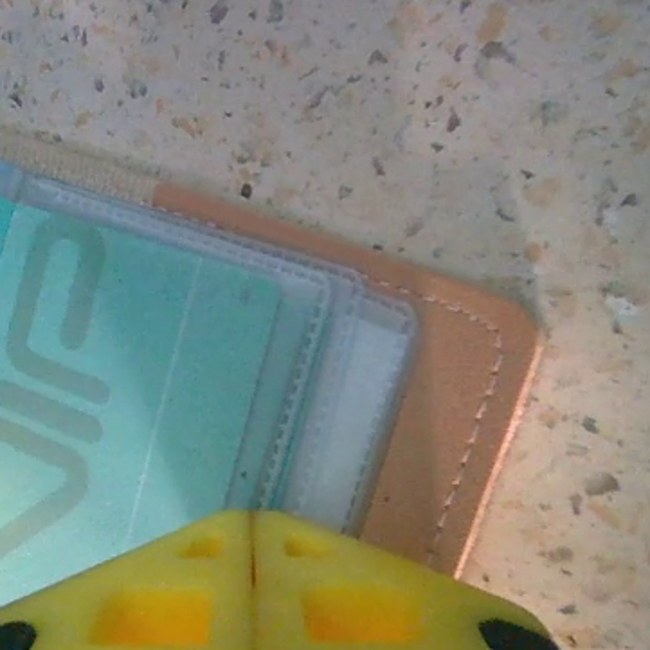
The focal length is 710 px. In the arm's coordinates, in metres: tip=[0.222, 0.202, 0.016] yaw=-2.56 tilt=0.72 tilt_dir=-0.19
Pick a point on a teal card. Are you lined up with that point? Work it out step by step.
Teal card: at (116, 424)
Spot straight below the gripper: (287, 529)
Error right in the image ≈ -0.023 m
Error up in the image ≈ 0.015 m
Image right, in the arm's axes = (cos(yaw), sin(yaw)) = (cos(-2.56), sin(-2.56)) = (-0.836, -0.549)
Image up, in the arm's axes = (-sin(yaw), cos(yaw)) = (0.549, -0.836)
Move = error right * image right + error up * image up = -0.023 * (-0.836, -0.549) + 0.015 * (0.549, -0.836) = (0.027, 0.000) m
New position = tip + move = (0.222, 0.202) + (0.027, 0.000) = (0.249, 0.202) m
Length of the move = sqrt(0.027^2 + 0.000^2) = 0.027 m
Lined up (within 0.02 m)? 0.027 >= 0.02, so no
